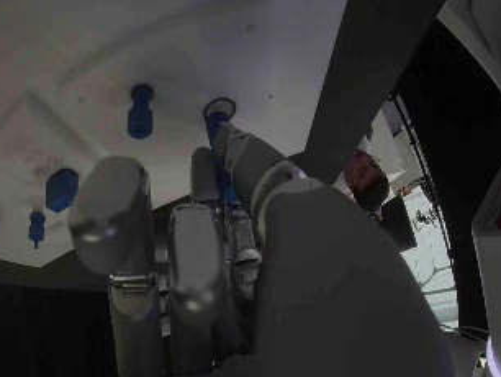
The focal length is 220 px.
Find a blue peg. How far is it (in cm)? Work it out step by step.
Location: (143, 112)
Opposite edges: (139, 84), (139, 140)
Span in pixels = 140 - 84 = 56 px
Actual span ≈ 2.4 cm
Distance = focal length · actual span / span in pixels = 220 · 2.4 / 56 = 9.4 cm
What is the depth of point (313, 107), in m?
0.19
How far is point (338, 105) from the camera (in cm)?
20.0
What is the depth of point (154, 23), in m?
0.07
